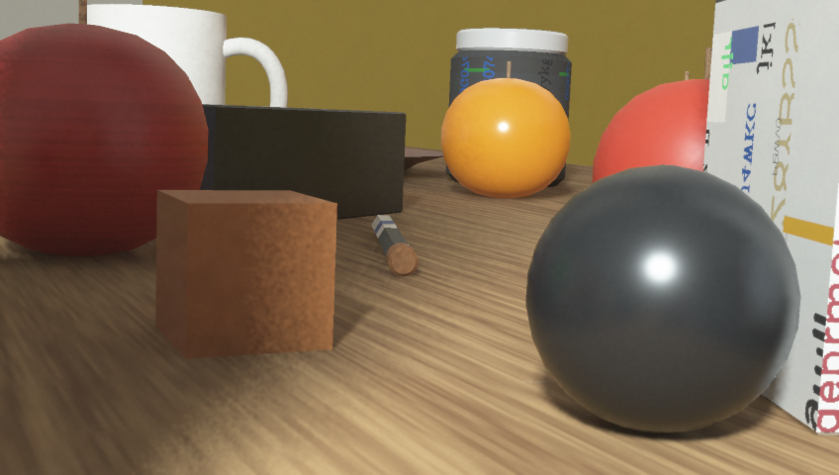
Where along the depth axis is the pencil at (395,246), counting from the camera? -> around 0.318 meters
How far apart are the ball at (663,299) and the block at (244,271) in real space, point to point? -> around 0.091 meters
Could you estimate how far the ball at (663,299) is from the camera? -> around 0.147 meters
